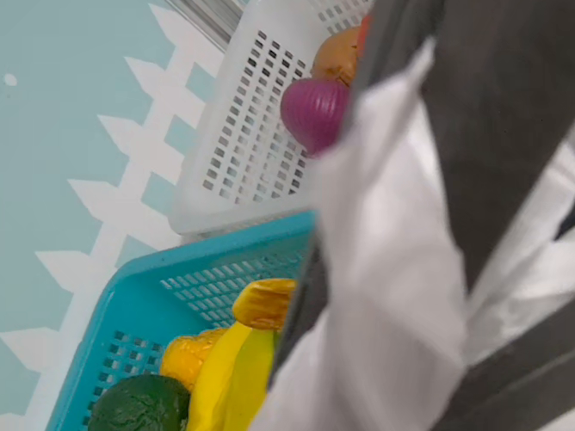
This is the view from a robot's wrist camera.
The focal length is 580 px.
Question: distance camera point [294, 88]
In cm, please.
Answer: 54.1

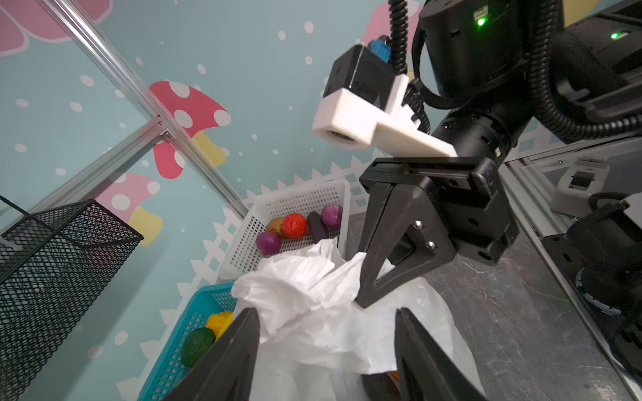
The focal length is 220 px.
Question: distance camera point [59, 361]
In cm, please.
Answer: 35.6

